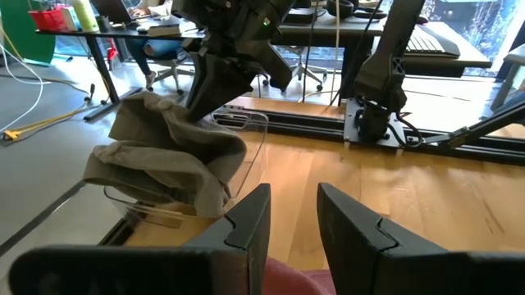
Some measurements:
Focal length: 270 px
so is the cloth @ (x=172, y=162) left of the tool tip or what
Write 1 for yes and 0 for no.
1
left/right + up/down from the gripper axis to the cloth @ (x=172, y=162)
Left: 11.3cm, then down: 5.8cm.
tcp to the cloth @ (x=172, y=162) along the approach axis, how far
About 17.5cm.
